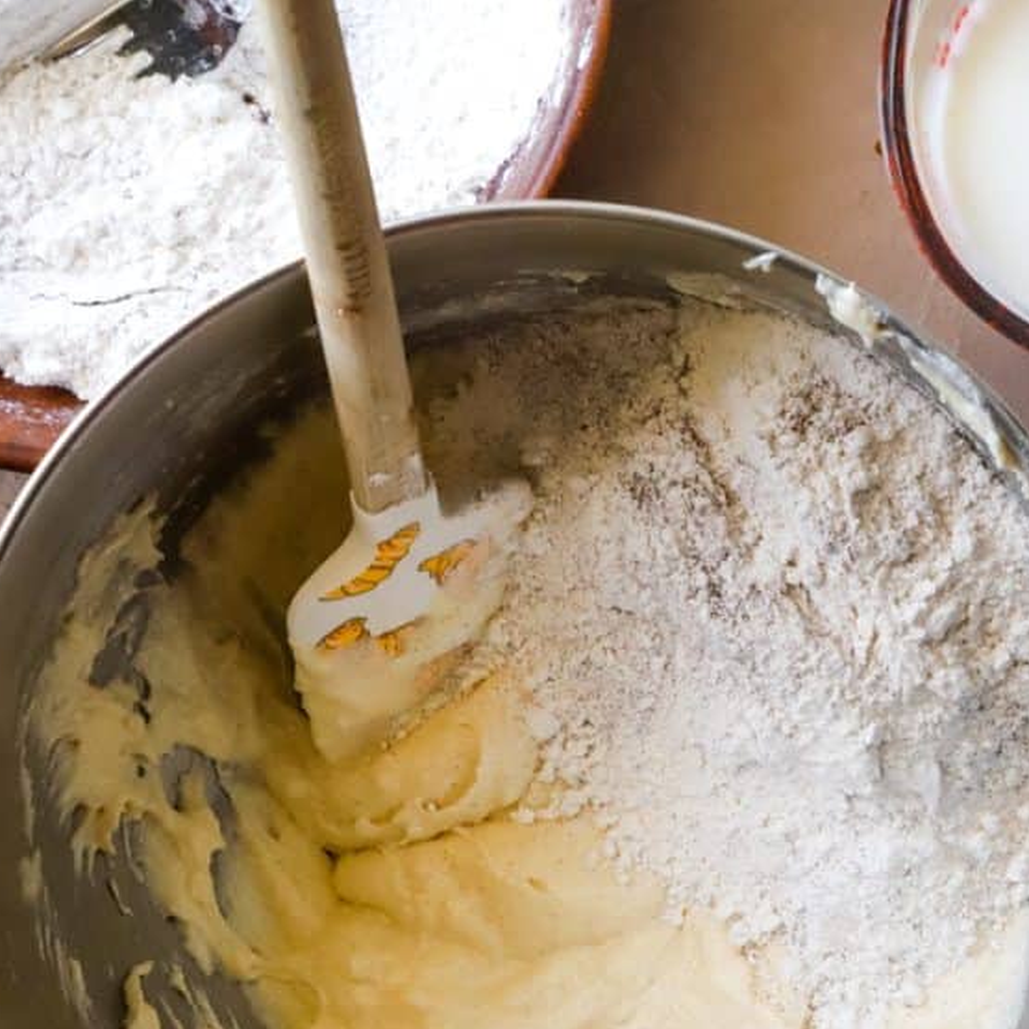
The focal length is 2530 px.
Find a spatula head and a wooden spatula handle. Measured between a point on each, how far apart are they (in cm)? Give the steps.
Spatula head: pixel (396, 613), depth ≈ 56.2 cm
Wooden spatula handle: pixel (319, 132), depth ≈ 46.3 cm
Difference in the image plane ≈ 8.6 cm
Depth difference = 56.2 - 46.3 = 9.9 cm
Total distance = √(difference in the image plane² + depth difference²) = √(8.6² + 9.9²) = 13.1 cm
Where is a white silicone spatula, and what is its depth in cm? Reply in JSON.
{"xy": [393, 495], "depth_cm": 53.6}
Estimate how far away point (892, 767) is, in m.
0.554
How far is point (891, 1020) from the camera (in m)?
0.566
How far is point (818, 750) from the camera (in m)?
0.560
